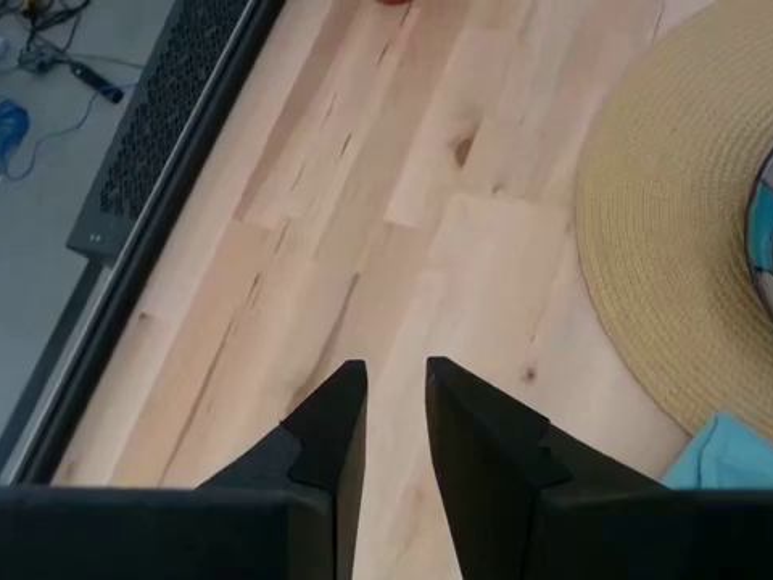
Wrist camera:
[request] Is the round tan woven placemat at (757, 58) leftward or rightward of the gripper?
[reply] right
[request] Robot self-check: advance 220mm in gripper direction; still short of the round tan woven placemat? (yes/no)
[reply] yes
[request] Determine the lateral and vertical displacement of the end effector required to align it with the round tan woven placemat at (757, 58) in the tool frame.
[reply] 264mm right, then 87mm up
